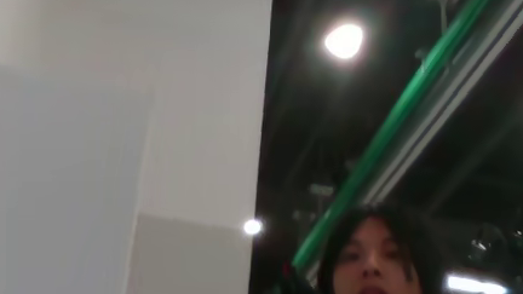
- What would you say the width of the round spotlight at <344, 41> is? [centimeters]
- roughly 16.1cm
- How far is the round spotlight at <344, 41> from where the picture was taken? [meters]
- roughly 3.728m
